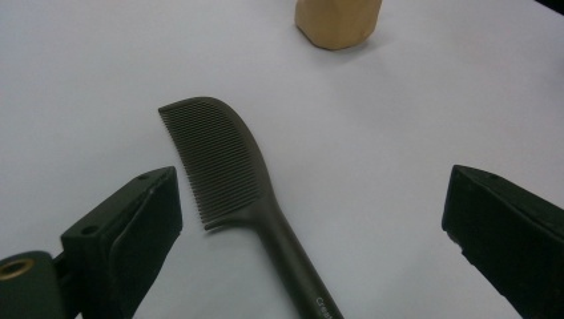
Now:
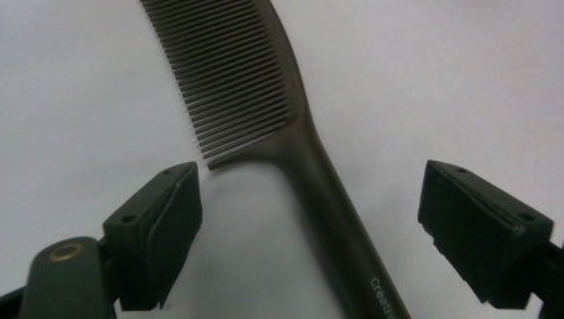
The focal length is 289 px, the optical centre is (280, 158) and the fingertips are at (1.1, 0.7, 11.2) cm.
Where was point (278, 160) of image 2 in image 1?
[252, 222]
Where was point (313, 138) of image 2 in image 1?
[275, 209]
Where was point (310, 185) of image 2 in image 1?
[272, 236]
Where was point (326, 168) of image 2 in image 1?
[285, 227]
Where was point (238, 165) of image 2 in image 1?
[227, 229]
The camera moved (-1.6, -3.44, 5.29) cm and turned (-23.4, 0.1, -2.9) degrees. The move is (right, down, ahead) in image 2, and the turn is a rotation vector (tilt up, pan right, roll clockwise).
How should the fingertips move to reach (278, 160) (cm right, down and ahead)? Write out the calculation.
Match in image 1: (252, 222)
Lens distortion: small
Without the rotation = (252, 222) rotated by (23.4, -0.1, 2.9) degrees = (251, 101)
Parallax in y = 101 - 160 = -59 px
Pixels from centre = 101 - 158 = -57 px
Depth = (focal length * move down - pixels from centre * move ahead) / parallax = (289 * (-3.44) - (-57) * 5.29) / (-59) = (-994.16 - (-301.53)) / (-59) = -692.63 / (-59) = 11.7 cm
Right of the camera = (x - centre x) * depth / focal length = (278 - 280) * 11.7 / 289 = -0.1 cm
Down from the camera = (y - centre y) * depth / focal length = (160 - 158) * 11.7 / 289 = 0.1 cm
Offset = (right, down, depth) - fingertips = (-0.1, 0.1, 11.7) - (1.1, 0.7, 11.2) = (-1.2, -0.6, 0.5) cm
Is that point where the fingertips would close? maybe
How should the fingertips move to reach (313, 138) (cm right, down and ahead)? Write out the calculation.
Match in image 1: (275, 209)
Lens distortion: small
Without the rotation = (275, 209) rotated by (23.4, -0.1, 2.9) degrees = (275, 89)
Parallax in y = 89 - 138 = -49 px
Pixels from centre = 89 - 158 = -69 px
Depth = (focal length * move down - pixels from centre * move ahead) / parallax = (289 * (-3.44) - (-69) * 5.29) / (-49) = (-994.16 - (-365.01)) / (-49) = -629.15 / (-49) = 12.8 cm
Right of the camera = (x - centre x) * depth / focal length = (313 - 280) * 12.8 / 289 = 1.5 cm
Down from the camera = (y - centre y) * depth / focal length = (138 - 158) * 12.8 / 289 = -0.9 cm
Offset = (right, down, depth) - fingertips = (1.5, -0.9, 12.8) - (1.1, 0.7, 11.2) = (0.4, -1.6, 1.6) cm
Is that point where the fingertips would close? no
